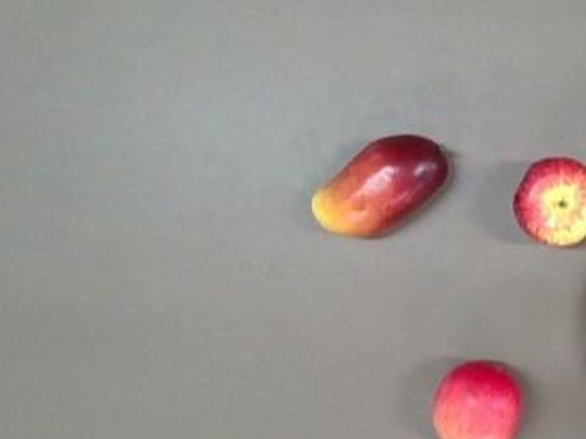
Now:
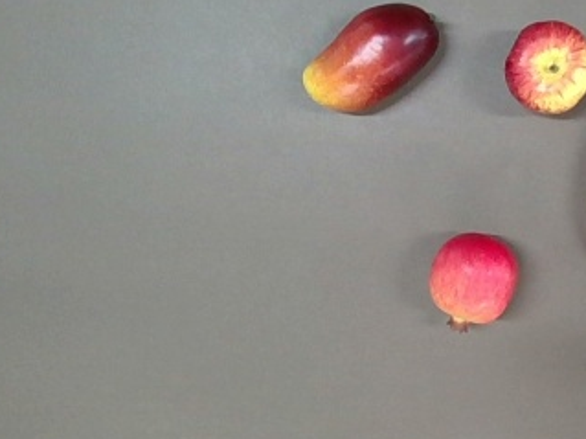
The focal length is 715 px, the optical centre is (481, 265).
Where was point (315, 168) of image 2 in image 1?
[318, 290]
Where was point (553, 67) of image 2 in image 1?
[562, 203]
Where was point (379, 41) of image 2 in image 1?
[389, 172]
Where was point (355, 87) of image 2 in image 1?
[364, 215]
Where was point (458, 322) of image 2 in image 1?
out of view
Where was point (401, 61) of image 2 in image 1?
[410, 191]
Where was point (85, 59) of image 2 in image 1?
[92, 177]
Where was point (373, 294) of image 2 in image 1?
[373, 420]
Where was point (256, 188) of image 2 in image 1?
[258, 309]
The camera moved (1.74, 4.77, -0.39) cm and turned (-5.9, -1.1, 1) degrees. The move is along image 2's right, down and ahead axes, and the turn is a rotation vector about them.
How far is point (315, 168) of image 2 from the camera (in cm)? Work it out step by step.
Same point in image 1: (318, 290)
Lens distortion: small
Without the rotation = (318, 290) rotated by (5.9, 1.1, -1) degrees = (332, 219)
Parallax in y = 219 - 168 = 51 px
Pixels from centre = 219 - 265 = -46 px
Depth = (focal length · move down - pixels from centre · move ahead) / parallax = (715 · 4.77 - (-46) · (-0.39)) / 51 = (3410.55 - 17.94) / 51 = 3392.61 / 51 = 66.5 cm
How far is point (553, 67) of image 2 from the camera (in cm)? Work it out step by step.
Same point in image 1: (562, 203)
Lens distortion: small
Without the rotation = (562, 203) rotated by (5.9, 1.1, -1) degrees = (575, 126)
Parallax in y = 126 - 67 = 59 px
Pixels from centre = 126 - 265 = -139 px
Depth = (focal length · move down - pixels from centre · move ahead) / parallax = (715 · 4.77 - (-139) · (-0.39)) / 59 = (3410.55 - 54.21) / 59 = 3356.34 / 59 = 56.9 cm
